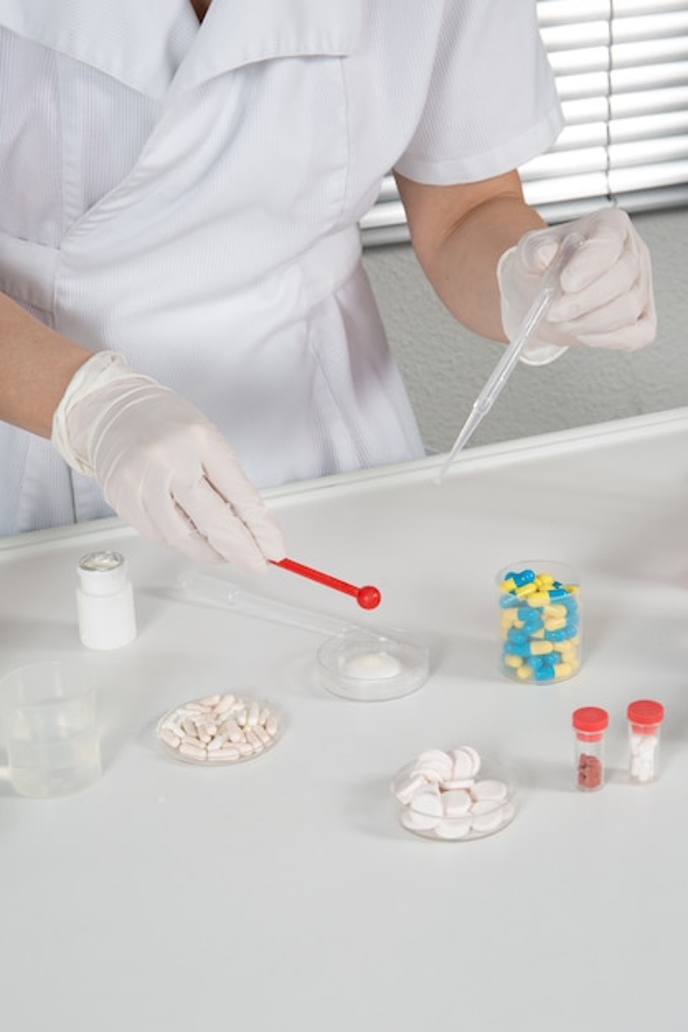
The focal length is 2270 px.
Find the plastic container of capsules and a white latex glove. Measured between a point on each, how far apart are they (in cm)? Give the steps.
Plastic container of capsules: at (540, 622), depth ≈ 120.0 cm
White latex glove: at (162, 465), depth ≈ 121.0 cm
Gap in the image plane ≈ 21.7 cm
Depth gap = 121.0 − 120.0 = 1.0 cm
Total distance = √(gap in the image plane² + depth gap²) = √(21.7² + 1.0²) = 21.7 cm
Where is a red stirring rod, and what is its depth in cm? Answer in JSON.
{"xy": [339, 586], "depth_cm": 126.1}
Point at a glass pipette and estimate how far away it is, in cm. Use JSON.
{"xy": [515, 348], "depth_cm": 132.9}
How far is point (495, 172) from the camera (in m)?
1.526
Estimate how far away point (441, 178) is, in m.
1.536
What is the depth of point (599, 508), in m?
1.406
